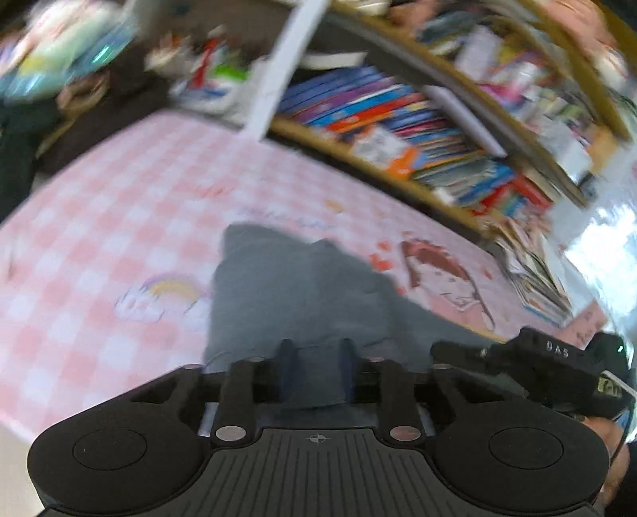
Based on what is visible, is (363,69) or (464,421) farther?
(363,69)

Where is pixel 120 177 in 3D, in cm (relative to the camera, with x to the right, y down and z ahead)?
(-24.9, -12.1, 29.7)

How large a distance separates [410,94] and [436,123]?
0.093 metres

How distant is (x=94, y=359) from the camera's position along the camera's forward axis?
0.164 metres

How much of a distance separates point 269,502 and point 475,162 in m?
0.800

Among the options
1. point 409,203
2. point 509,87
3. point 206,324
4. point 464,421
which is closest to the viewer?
point 464,421

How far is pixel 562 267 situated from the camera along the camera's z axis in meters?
0.694

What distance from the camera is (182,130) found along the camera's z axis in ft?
1.460

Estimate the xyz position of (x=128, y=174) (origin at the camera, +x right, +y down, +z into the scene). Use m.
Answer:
(-0.243, -0.128, 0.308)

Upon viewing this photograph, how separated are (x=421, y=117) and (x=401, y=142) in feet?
0.315

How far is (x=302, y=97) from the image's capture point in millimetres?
558

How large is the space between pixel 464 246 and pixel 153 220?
64.0 cm

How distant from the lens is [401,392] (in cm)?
7.8

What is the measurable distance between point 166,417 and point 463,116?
0.643 m

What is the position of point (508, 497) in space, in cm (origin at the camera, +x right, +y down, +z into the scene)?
(3.5, 4.1, 3.4)

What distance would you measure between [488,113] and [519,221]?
0.323 m

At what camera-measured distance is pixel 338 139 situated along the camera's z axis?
0.615m

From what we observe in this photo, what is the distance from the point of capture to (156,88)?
16.40 inches

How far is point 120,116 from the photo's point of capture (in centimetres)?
34.5

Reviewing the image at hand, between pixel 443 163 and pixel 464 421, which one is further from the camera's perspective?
pixel 443 163

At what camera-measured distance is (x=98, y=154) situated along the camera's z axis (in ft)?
1.007

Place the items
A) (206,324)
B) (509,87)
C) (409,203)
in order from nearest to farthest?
(206,324), (509,87), (409,203)

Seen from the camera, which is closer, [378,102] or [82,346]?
[82,346]
